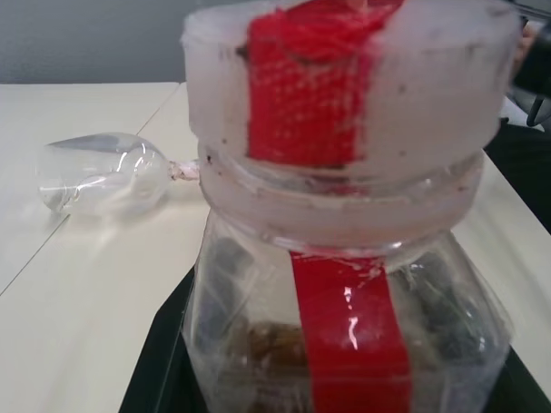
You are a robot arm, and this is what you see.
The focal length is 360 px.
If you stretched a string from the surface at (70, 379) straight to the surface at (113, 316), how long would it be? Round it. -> 4 centimetres.
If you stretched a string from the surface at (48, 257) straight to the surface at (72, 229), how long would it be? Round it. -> 3 centimetres.
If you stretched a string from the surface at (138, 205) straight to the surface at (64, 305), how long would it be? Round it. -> 9 centimetres.
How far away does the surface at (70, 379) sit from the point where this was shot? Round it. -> 20 centimetres.
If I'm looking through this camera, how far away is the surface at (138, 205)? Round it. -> 30 centimetres.
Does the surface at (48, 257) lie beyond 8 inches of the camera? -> Yes.
